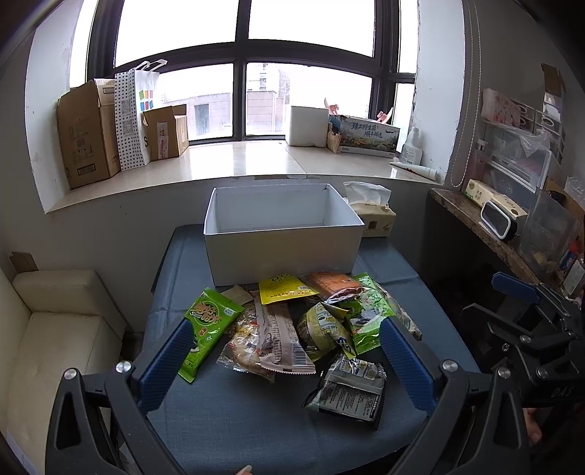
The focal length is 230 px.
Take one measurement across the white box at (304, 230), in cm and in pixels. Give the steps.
Actual span ~ 28.2 cm
Edge pixels: (204, 237), (363, 227)
Span in pixels = sqrt((363 - 204)**2 + (237 - 227)**2) = 159 px
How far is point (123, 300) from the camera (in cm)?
70.8
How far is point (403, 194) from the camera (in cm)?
67.3
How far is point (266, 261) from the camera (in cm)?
40.8
